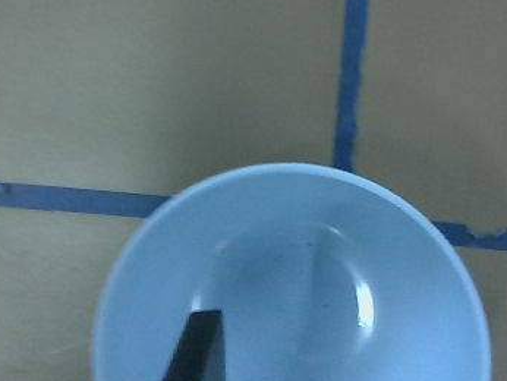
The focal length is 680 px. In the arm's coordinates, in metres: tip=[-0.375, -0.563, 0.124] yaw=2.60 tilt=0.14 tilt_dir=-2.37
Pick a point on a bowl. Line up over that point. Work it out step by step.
Bowl: pixel (356, 327)
Where the gripper would land: (337, 248)
Error right in the picture ≈ 0.007 m
Error up in the picture ≈ -0.033 m
Picture right, in the arm's axes = (cos(yaw), sin(yaw)) = (cos(2.60), sin(2.60)) = (-0.857, 0.516)
Picture up, in the arm's axes = (-sin(yaw), cos(yaw)) = (-0.516, -0.857)
Move = error right · picture right + error up · picture up = 0.007 · (-0.857, 0.516) + (-0.033) · (-0.516, -0.857) = (0.011, 0.032) m
New position = tip + move = (-0.375, -0.563) + (0.011, 0.032) = (-0.364, -0.531) m
Length of the move = √(0.011² + 0.032²) = 0.034 m
Lined up before the move (within 0.02 m)? 0.034 ≥ 0.02, so no
